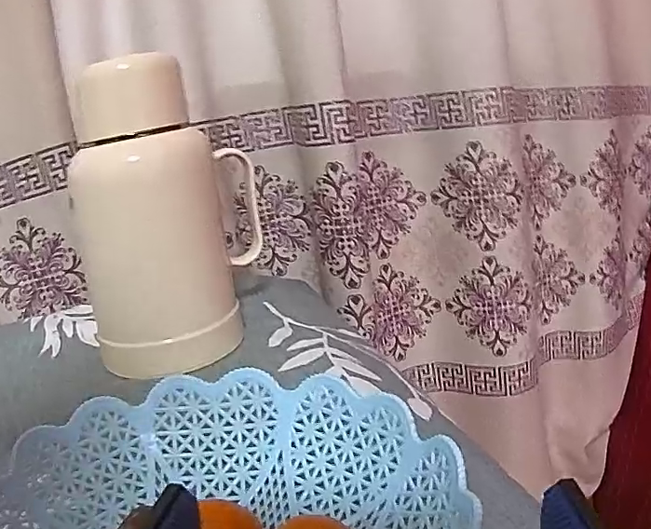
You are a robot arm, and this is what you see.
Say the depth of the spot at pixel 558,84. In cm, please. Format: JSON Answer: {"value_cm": 78.6}
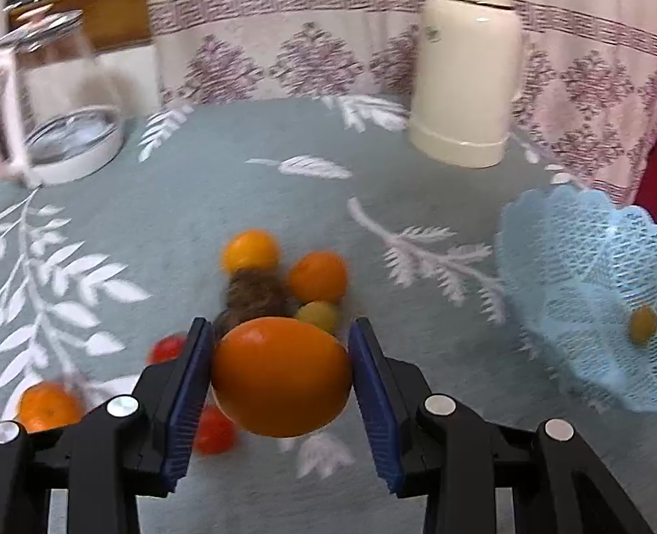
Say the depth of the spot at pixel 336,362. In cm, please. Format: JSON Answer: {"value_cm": 10.7}
